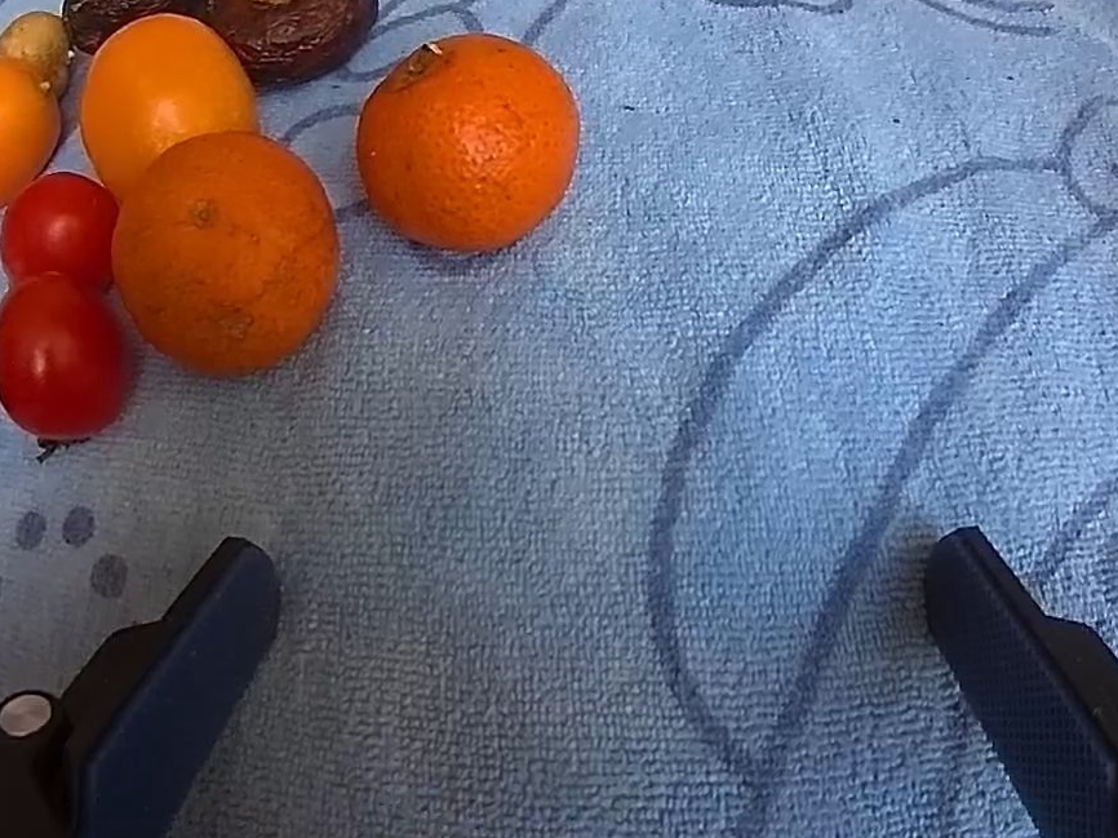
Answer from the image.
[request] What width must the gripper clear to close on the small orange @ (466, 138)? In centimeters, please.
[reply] about 3.7 cm
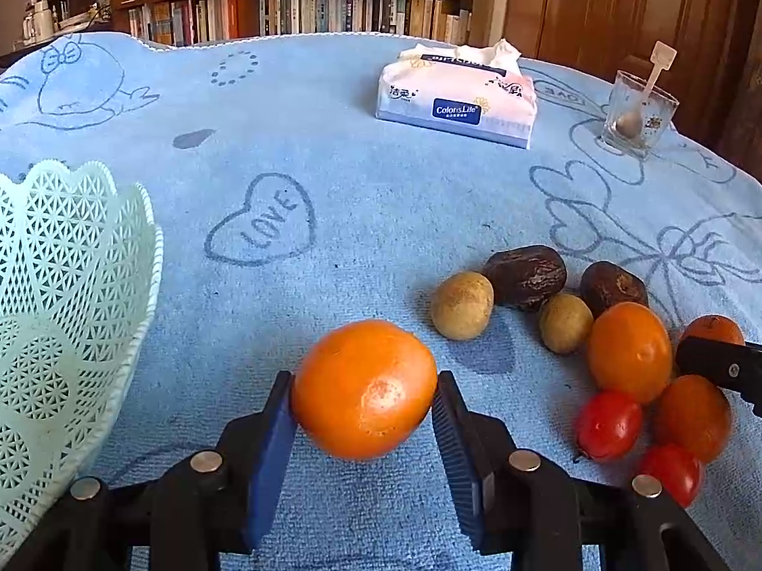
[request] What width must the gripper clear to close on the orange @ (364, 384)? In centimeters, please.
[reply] about 3.8 cm
